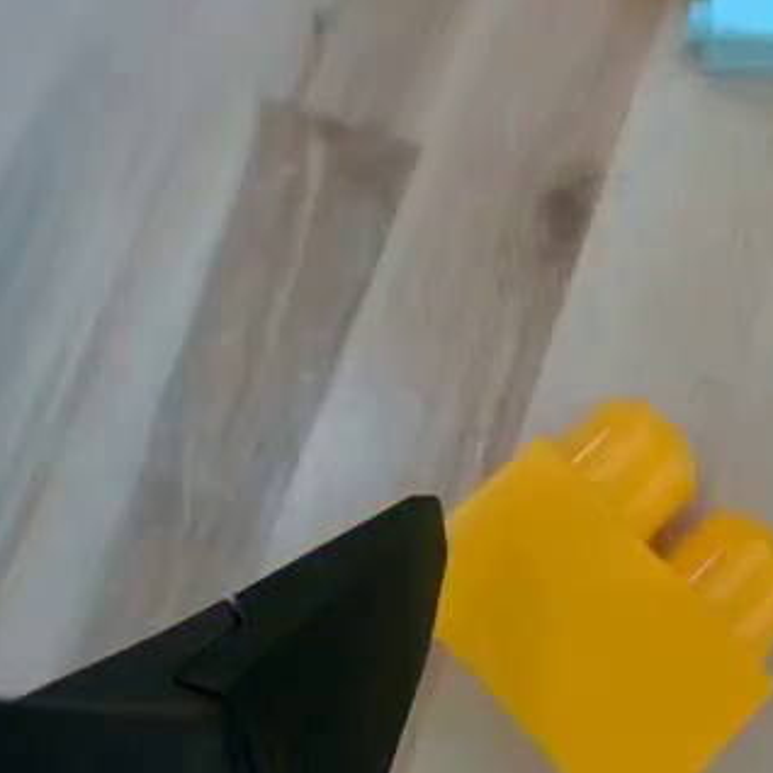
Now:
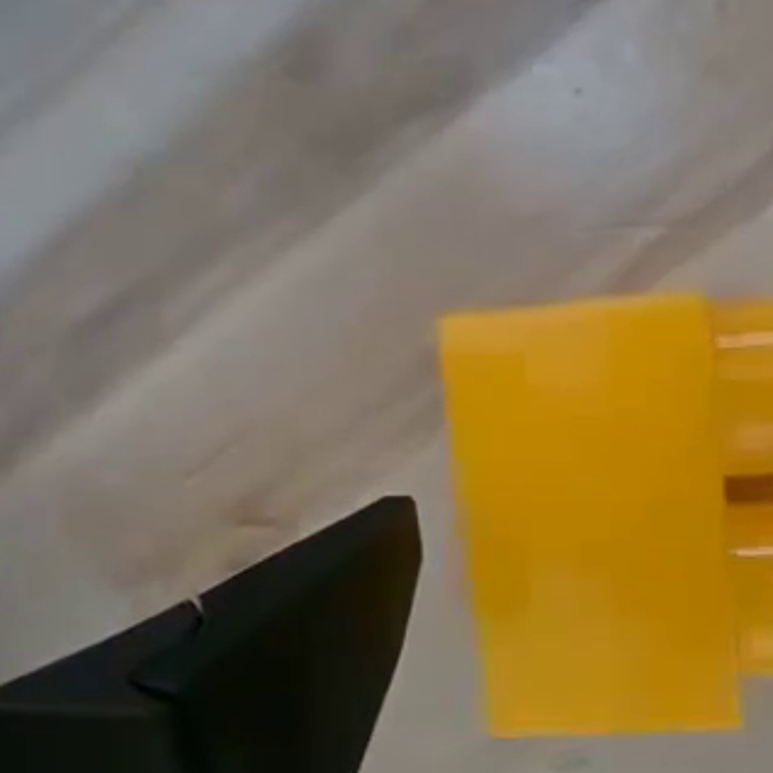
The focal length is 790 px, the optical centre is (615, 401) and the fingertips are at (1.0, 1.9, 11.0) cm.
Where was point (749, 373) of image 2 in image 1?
[608, 468]
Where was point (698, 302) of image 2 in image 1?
[545, 444]
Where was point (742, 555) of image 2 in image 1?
[695, 579]
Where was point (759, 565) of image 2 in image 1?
[710, 578]
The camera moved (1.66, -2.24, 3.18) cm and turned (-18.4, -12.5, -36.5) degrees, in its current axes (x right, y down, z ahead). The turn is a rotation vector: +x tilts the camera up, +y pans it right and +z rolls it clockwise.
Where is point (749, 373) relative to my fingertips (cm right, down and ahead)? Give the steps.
In image 1: (608, 468)
Lens distortion: small
Without the rotation = (608, 468) rotated by (18.4, 12.5, 36.5) degrees = (815, 263)
Disparity in y = 263 - 373 = -110 px
Pixels from centre = 263 - 401 = -138 px
Depth = (focal length * move down - pixels from centre * move ahead) / disparity = (790 * (-2.24) - (-138) * 3.18) / (-110) = (-1769.6 - (-438.84)) / (-110) = -1330.76 / (-110) = 12.1 cm
Right of the camera = (x - centre x) * depth / focal length = (749 - 615) * 12.1 / 790 = 2.1 cm
Down from the camera = (y - centre y) * depth / focal length = (373 - 401) * 12.1 / 790 = -0.4 cm
Offset = (right, down, depth) - fingertips = (2.1, -0.4, 12.1) - (1.0, 1.9, 11.0) = (1.1, -2.3, 1.1) cm
Would closing now pinch that exact spot? no
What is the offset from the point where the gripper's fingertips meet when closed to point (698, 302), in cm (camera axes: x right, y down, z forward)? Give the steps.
In image 1: (545, 444)
Lens distortion: small
Without the rotation = (545, 444) rotated by (18.4, 12.5, 36.5) degrees = (778, 204)
Disparity in y = 204 - 302 = -98 px
Pixels from centre = 204 - 401 = -197 px
Depth = (focal length * move down - pixels from centre * move ahead) / disparity = (790 * (-2.24) - (-197) * 3.18) / (-98) = (-1769.6 - (-626.46)) / (-98) = -1143.14 / (-98) = 11.7 cm
Right of the camera = (x - centre x) * depth / focal length = (698 - 615) * 11.7 / 790 = 1.2 cm
Down from the camera = (y - centre y) * depth / focal length = (302 - 401) * 11.7 / 790 = -1.5 cm
Offset = (right, down, depth) - fingertips = (1.2, -1.5, 11.7) - (1.0, 1.9, 11.0) = (0.2, -3.4, 0.7) cm
Would closing now pinch that exact spot? no
